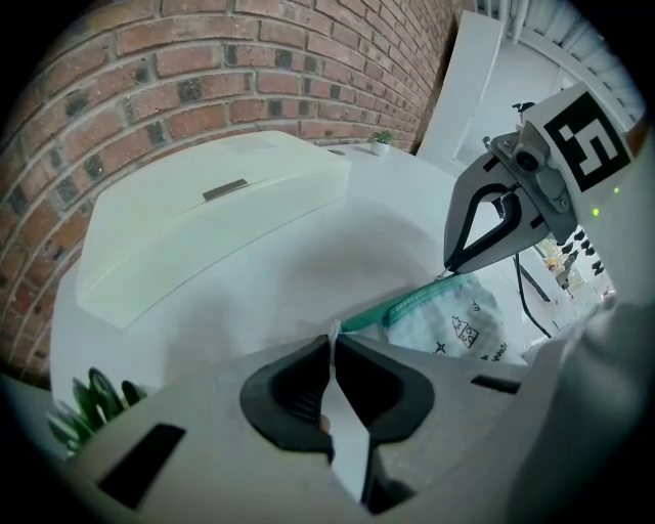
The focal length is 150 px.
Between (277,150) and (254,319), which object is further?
(277,150)

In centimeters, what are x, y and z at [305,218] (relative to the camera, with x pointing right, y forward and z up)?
(-3.0, 19.0, 5.3)

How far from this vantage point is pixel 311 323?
11.5 cm

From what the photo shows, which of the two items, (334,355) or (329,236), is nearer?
(334,355)

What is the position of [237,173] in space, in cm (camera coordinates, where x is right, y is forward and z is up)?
(-8.7, 12.4, 8.4)

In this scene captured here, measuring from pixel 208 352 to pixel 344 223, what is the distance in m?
0.19

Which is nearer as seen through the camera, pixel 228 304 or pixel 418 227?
pixel 228 304

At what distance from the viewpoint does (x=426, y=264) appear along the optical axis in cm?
17.2

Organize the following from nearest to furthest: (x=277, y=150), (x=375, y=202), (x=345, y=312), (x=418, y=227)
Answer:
(x=345, y=312), (x=277, y=150), (x=418, y=227), (x=375, y=202)

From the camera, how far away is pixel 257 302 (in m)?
0.12

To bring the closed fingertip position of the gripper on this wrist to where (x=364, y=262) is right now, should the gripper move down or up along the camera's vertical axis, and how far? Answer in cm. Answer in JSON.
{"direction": "up", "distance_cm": 5.1}

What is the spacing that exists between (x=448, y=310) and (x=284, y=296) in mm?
146

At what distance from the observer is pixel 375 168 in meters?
0.36

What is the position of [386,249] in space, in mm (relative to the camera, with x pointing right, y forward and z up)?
(68, 177, 13)

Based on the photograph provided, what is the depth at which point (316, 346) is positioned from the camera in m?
0.09

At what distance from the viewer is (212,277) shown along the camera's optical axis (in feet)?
0.41

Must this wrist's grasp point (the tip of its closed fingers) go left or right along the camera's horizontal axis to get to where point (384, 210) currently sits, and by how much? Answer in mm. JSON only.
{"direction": "right", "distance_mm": 79}

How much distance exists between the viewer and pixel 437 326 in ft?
0.35

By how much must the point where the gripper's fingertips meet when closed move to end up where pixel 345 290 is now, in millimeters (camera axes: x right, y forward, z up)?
(7, 27, 27)

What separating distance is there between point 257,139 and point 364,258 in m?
0.24

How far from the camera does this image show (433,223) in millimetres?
234

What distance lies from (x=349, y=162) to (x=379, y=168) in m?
0.23

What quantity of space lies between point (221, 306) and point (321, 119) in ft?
1.70

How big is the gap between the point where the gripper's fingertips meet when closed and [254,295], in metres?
0.08

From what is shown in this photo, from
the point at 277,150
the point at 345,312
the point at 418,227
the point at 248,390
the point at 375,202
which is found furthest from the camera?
the point at 375,202

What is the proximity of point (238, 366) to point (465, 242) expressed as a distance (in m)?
0.22

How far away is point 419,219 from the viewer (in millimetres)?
233
